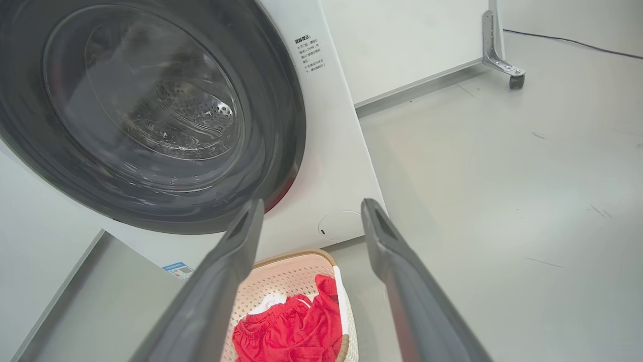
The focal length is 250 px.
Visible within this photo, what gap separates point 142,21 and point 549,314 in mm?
761

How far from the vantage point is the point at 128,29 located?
33.4cm

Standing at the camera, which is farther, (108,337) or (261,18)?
(108,337)

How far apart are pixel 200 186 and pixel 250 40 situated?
28.0 cm

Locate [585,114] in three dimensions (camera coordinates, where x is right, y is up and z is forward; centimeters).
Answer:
(74.9, 24.0, 67.0)

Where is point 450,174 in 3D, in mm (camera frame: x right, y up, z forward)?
(366, 70, 705)

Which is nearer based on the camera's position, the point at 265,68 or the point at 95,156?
the point at 265,68

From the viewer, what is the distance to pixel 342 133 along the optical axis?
0.441 m

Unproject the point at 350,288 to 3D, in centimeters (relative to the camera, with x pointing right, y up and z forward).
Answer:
(6.4, -20.4, 56.5)

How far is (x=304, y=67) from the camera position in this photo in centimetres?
36.6

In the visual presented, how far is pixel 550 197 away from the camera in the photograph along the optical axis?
0.542m

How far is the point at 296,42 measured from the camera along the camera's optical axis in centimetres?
34.6

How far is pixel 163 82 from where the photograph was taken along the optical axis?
40.4cm

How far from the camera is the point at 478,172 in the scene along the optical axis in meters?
0.672

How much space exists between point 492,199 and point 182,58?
0.701 meters

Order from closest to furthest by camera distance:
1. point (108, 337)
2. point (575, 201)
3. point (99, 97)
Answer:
point (99, 97), point (575, 201), point (108, 337)

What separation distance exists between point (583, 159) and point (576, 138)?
0.282 ft

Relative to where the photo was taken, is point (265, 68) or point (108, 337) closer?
point (265, 68)

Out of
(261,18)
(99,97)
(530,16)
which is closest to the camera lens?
(261,18)

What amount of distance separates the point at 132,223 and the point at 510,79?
47.93 inches

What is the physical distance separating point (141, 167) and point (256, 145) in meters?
0.249

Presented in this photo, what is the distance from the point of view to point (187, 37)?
0.340m

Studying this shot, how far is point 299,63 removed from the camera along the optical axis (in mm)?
362
